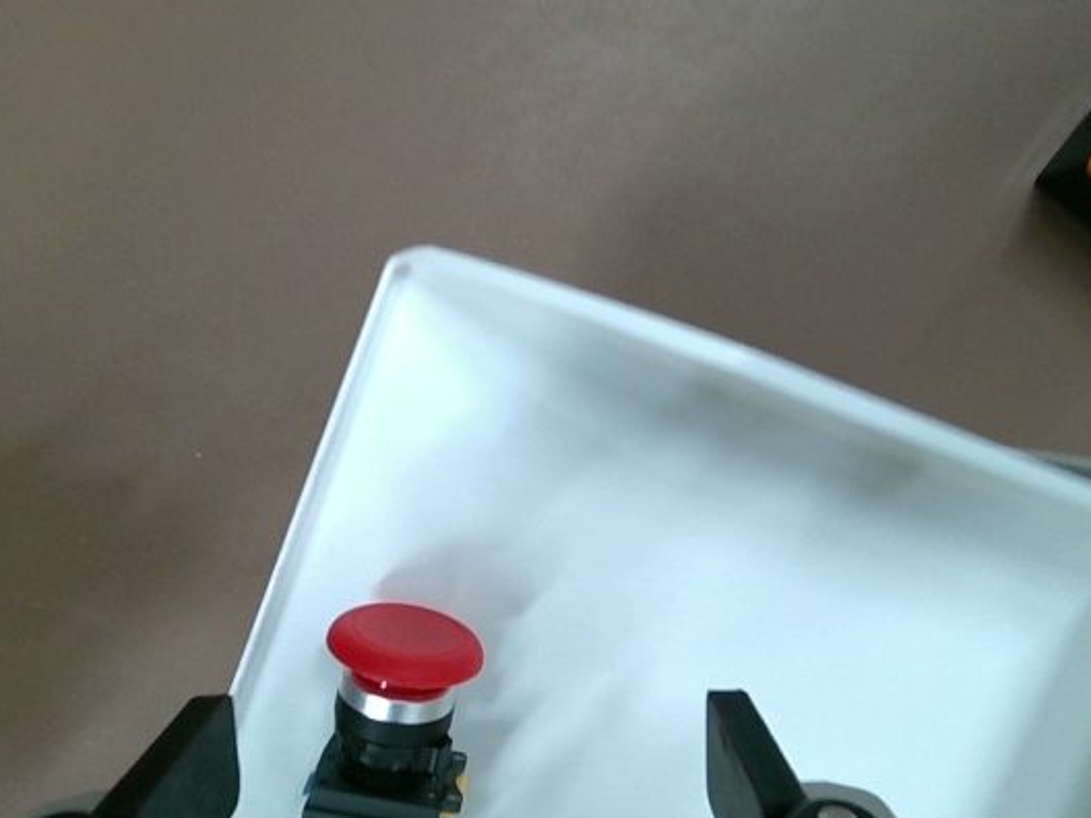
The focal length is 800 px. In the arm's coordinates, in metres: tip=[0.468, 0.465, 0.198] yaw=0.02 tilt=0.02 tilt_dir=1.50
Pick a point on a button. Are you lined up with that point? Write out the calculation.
Button: at (399, 701)
Where the gripper would land: (476, 658)
Offset right in the image ≈ -0.017 m
Offset up in the image ≈ -0.008 m
Image right, in the arm's axes = (cos(yaw), sin(yaw)) = (cos(0.02), sin(0.02)) = (1.000, 0.020)
Image up, in the arm's axes = (-sin(yaw), cos(yaw)) = (-0.020, 1.000)
Move = offset right · image right + offset up · image up = -0.017 · (1.000, 0.020) + (-0.008) · (-0.020, 1.000) = (-0.017, -0.008) m
New position = tip + move = (0.468, 0.465) + (-0.017, -0.008) = (0.451, 0.457) m
Length of the move = √((-0.017)² + (-0.008)²) = 0.019 m
Lined up (within 0.02 m)? 0.019 < 0.02, so yes
